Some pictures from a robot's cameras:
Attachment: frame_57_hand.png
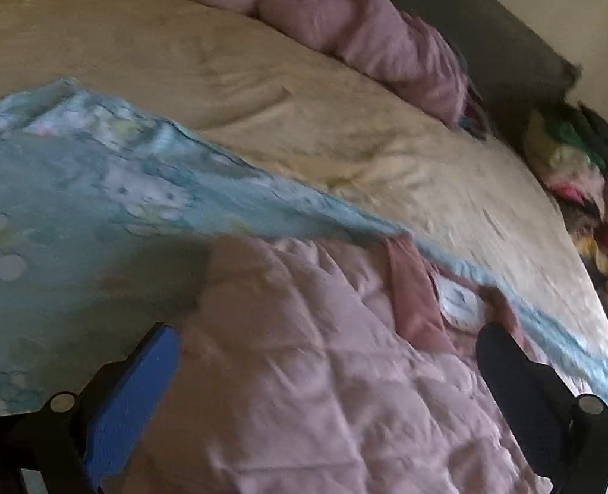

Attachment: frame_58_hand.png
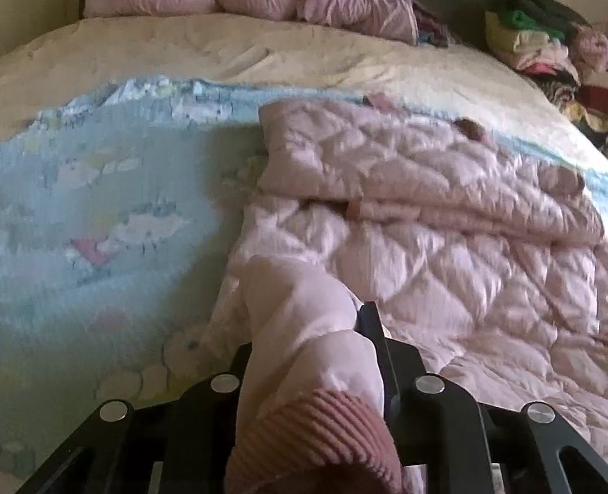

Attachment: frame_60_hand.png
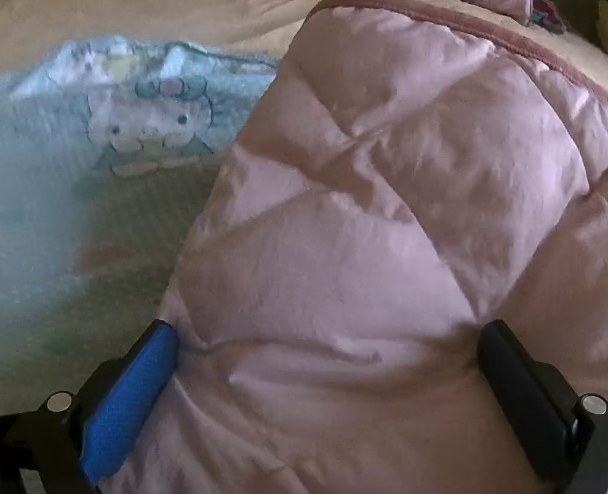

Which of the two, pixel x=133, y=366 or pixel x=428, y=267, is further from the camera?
pixel x=428, y=267

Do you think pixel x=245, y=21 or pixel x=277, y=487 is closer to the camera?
pixel x=277, y=487

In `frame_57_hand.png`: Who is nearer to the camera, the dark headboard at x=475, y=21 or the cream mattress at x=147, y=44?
the cream mattress

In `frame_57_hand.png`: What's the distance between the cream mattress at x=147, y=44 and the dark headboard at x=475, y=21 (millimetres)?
1606 millimeters

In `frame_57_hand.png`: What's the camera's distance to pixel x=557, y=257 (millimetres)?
844 millimeters

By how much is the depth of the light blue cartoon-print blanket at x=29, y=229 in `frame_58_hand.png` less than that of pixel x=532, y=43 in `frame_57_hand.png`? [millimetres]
1157 millimeters

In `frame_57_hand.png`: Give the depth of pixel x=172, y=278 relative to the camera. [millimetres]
297 millimeters

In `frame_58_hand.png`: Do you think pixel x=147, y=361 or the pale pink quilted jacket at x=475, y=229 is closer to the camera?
pixel x=147, y=361

